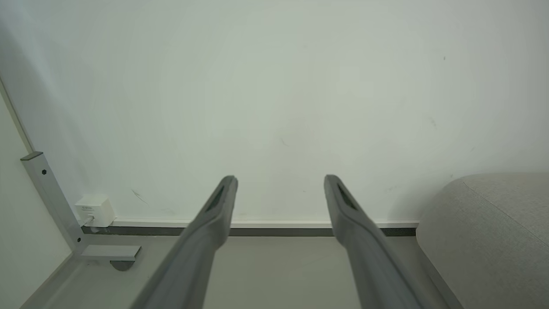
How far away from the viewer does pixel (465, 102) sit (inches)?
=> 22.9
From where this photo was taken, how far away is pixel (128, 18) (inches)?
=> 19.7
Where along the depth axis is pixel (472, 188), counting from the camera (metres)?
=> 0.491
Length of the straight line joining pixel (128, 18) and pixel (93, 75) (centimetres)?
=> 17.7
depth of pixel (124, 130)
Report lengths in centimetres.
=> 60.8
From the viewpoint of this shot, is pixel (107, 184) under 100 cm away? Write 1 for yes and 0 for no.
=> 1
